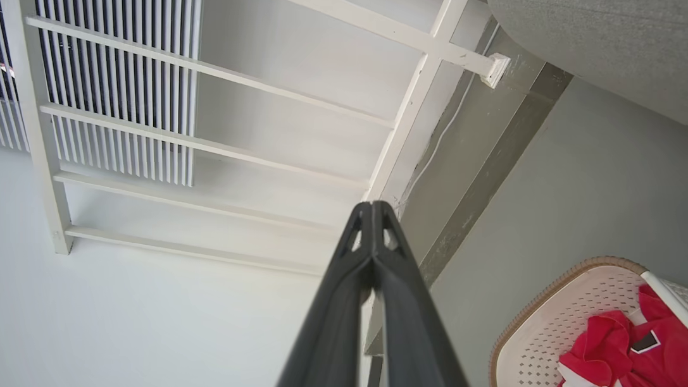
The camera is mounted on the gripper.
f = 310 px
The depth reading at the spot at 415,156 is 105.3 cm.
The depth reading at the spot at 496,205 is 70.5 cm.
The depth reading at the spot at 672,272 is 35.5 cm.
